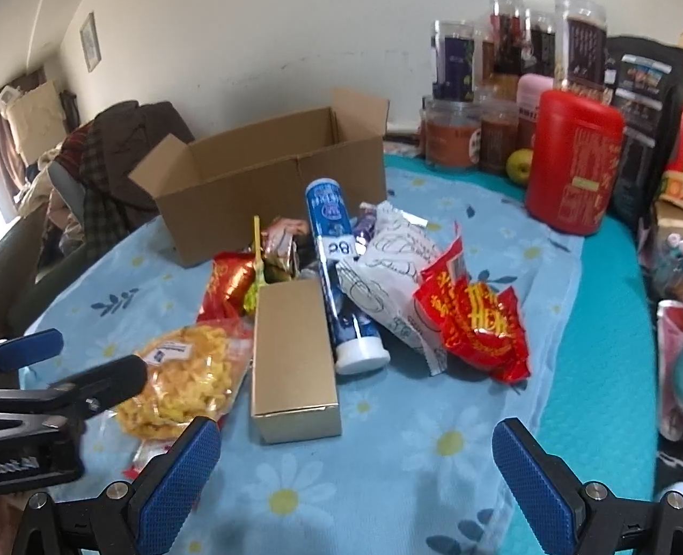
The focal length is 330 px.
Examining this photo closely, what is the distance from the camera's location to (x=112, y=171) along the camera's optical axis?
0.701 meters

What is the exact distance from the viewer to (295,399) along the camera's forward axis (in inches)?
6.08

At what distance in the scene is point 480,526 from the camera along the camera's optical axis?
11.1 centimetres

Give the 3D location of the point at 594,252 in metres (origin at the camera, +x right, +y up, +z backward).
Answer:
(0.261, 0.036, -0.270)

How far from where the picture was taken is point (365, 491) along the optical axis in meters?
0.140

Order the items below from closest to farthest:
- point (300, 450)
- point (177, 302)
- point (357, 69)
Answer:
point (300, 450)
point (177, 302)
point (357, 69)

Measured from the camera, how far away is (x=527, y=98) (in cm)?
36.9

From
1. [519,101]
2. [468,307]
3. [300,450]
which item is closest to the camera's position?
[300,450]

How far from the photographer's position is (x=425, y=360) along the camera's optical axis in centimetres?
20.2

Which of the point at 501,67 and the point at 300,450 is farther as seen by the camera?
the point at 501,67

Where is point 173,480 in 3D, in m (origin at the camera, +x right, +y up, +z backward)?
(-0.046, -0.052, -0.067)

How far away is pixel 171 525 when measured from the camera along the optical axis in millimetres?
59

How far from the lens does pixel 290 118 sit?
1.569 feet

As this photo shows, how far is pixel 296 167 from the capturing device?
0.296 metres

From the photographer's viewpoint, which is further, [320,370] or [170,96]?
[170,96]

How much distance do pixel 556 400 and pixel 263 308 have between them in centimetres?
19.2

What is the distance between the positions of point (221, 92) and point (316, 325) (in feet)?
3.391

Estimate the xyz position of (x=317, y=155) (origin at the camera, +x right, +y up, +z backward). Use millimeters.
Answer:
(-23, 114, -293)

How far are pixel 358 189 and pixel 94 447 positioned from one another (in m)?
0.333

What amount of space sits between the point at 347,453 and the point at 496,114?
463 millimetres

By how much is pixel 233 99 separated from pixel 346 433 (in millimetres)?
1042

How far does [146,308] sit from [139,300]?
2.0cm

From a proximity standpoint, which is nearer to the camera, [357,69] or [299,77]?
[357,69]
